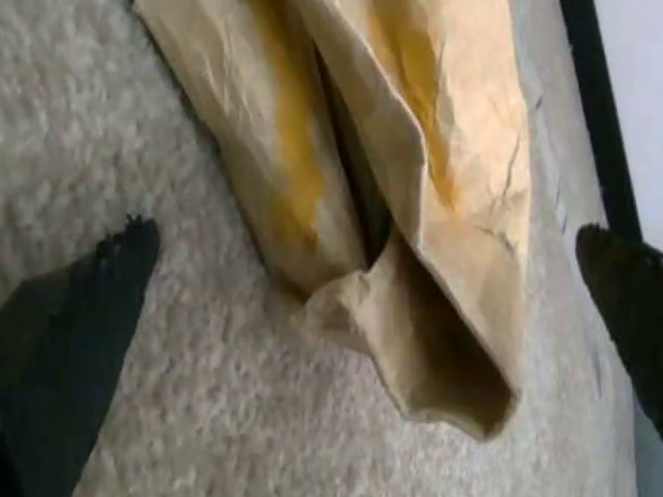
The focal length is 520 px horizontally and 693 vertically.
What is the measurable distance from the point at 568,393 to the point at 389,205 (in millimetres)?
384

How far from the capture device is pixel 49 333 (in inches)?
3.09

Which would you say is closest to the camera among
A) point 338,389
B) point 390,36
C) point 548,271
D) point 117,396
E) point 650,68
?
point 117,396

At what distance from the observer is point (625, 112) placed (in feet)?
2.720

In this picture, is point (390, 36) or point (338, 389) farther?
point (338, 389)

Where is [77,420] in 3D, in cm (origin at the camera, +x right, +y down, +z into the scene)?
(-4.2, 2.1, 8.5)

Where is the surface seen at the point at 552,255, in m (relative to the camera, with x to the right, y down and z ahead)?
(0.203, 0.005, 0.479)

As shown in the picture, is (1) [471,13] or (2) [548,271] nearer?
(1) [471,13]

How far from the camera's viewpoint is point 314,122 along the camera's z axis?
5.31 inches

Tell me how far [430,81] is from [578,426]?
1.332 ft

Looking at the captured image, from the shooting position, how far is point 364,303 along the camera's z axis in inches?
4.74

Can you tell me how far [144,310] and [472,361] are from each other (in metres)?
0.076

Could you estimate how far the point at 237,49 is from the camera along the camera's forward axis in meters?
0.126

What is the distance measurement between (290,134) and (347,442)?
0.079m

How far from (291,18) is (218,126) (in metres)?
0.028

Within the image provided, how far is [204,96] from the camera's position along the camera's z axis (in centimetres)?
13.0

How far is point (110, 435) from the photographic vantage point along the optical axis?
0.104 metres

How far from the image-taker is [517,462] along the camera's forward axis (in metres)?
0.306

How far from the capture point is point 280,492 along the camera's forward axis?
0.140 meters

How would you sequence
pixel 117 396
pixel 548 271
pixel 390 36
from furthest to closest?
pixel 548 271, pixel 390 36, pixel 117 396

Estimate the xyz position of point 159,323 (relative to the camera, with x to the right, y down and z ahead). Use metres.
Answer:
(-0.039, 0.013, 0.117)

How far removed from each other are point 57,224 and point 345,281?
0.202 feet
